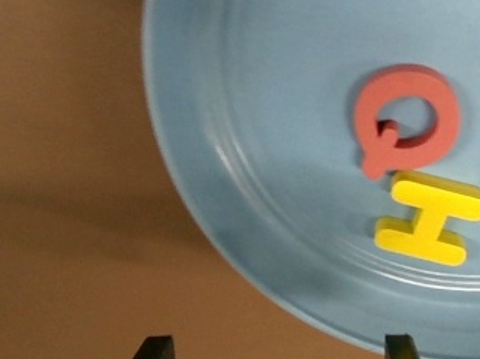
The red letter left of the jaws? Return a boolean.
false
In this image, which way should the gripper move vertically to get farther from the red letter? Answer up or down.
down
